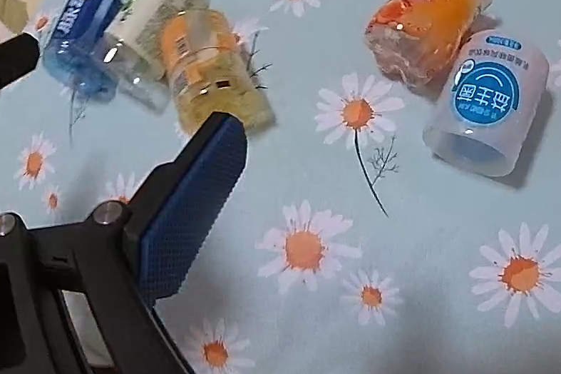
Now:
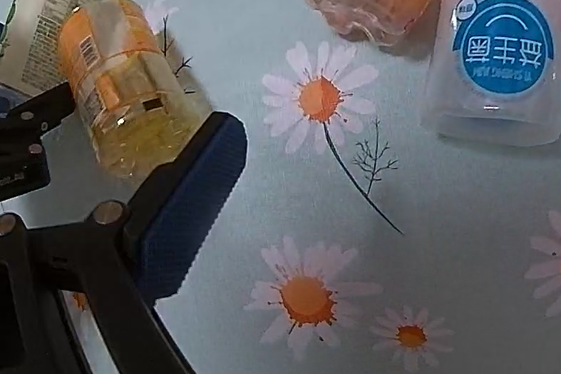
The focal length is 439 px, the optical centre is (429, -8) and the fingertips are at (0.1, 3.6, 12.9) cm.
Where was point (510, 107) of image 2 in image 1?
[476, 133]
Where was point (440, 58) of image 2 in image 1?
[443, 97]
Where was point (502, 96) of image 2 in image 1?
[472, 124]
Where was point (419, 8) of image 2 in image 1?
[439, 63]
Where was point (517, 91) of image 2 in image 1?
[484, 123]
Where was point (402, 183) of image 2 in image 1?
[399, 182]
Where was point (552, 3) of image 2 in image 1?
[526, 74]
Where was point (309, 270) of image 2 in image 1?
[314, 228]
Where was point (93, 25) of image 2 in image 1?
[189, 26]
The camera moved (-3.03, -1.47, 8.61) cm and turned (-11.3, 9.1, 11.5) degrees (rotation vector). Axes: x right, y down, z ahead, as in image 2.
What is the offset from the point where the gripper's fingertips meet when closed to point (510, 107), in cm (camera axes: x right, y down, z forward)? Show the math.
Same point in image 1: (476, 133)
Lens distortion: small
Corrected for the turn = (476, 133) rotated by (11.3, -9.1, -11.5) degrees = (423, 37)
Shift in x = 423 - 510 = -87 px
Pixels from centre = 423 - 429 = -6 px
Depth = (focal length * move right - pixels from centre * move ahead) / shift = (439 * (-3.03) - (-6) * 8.61) / (-87) = (-1330.17 - (-51.66)) / (-87) = -1278.51 / (-87) = 14.7 cm
Right of the camera ≈ 2.8 cm
Down from the camera ≈ 4.0 cm
Offset = (right, down, depth) - fingertips = (2.8, 4.0, 14.7) - (0.1, 3.6, 12.9) = (2.7, 0.4, 1.8) cm
If I closed now, would that point be between the fingertips? no
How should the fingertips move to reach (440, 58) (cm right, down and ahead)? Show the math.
Same point in image 1: (443, 97)
Lens distortion: small
Corrected for the turn = (443, 97) rotated by (11.3, -9.1, -11.5) degrees = (385, 11)
Shift in x = 385 - 440 = -55 px
Pixels from centre = 385 - 429 = -44 px
Depth = (focal length * move right - pixels from centre * move ahead) / shift = (439 * (-3.03) - (-44) * 8.61) / (-55) = (-1330.17 - (-378.84)) / (-55) = -951.33 / (-55) = 17.3 cm
Right of the camera = (x - centre x) * depth / focal length = (440 - 429) * 17.3 / 439 = 0.4 cm
Down from the camera = (y - centre y) * depth / focal length = (58 - (-8)) * 17.3 / 439 = 2.6 cm
Offset = (right, down, depth) - fingertips = (0.4, 2.6, 17.3) - (0.1, 3.6, 12.9) = (0.3, -1.0, 4.4) cm
If I closed now, would that point be between the fingertips? no
